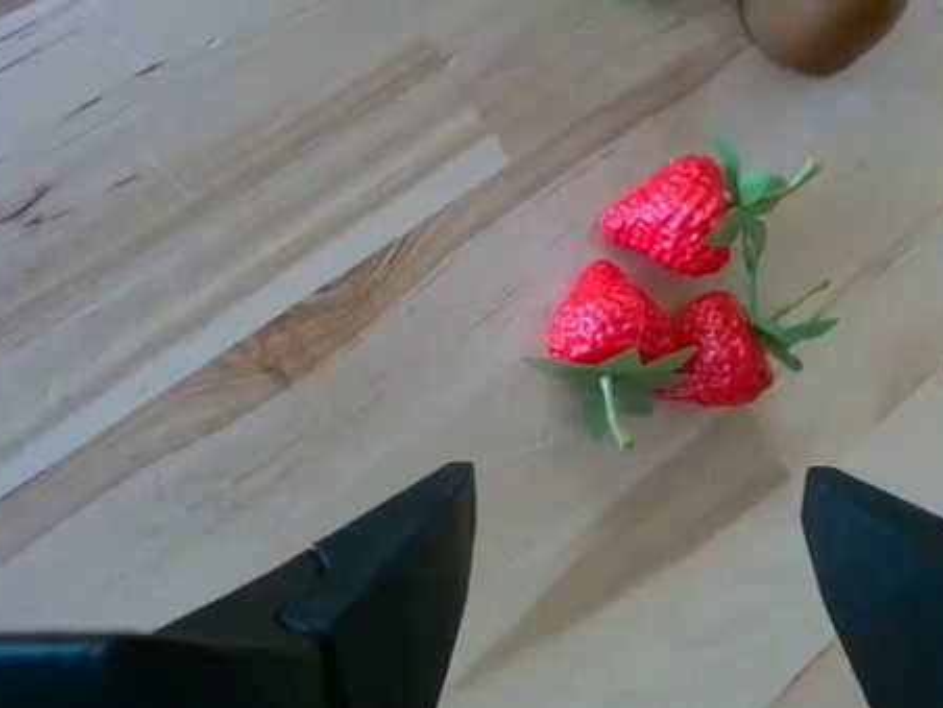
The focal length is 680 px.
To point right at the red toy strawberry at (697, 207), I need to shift 0.021 metres right and 0.038 metres up.
